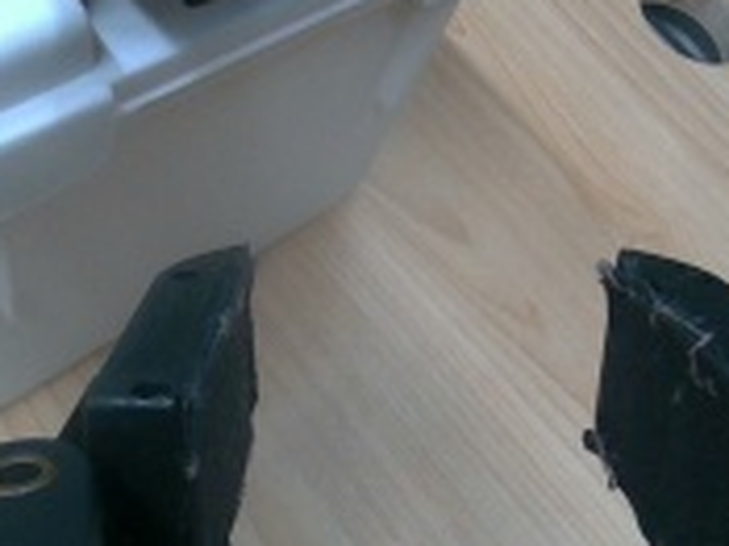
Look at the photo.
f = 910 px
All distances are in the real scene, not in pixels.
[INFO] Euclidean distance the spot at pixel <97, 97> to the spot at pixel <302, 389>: 0.15 meters
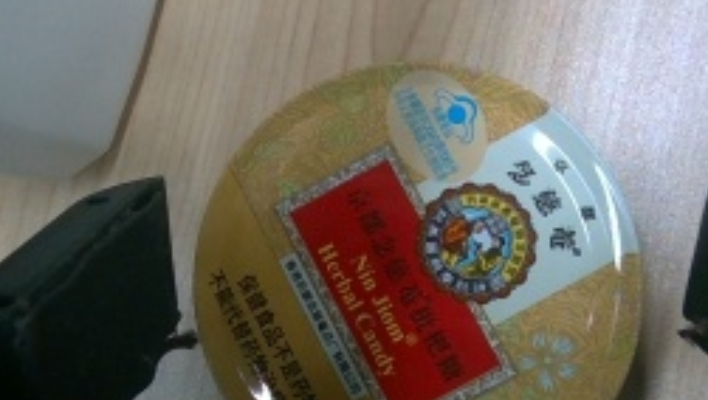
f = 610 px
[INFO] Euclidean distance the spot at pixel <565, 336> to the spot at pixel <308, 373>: 0.04 meters
